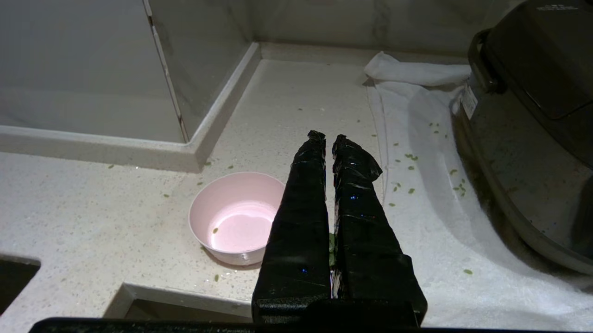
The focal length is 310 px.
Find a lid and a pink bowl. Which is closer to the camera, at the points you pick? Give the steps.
Lid: pixel (538, 46), depth ≈ 31.3 cm
Pink bowl: pixel (235, 205), depth ≈ 38.8 cm
Depths: 31.3 < 38.8
Answer: lid
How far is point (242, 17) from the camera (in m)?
0.619
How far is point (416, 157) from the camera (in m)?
0.470
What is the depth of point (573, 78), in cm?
26.7
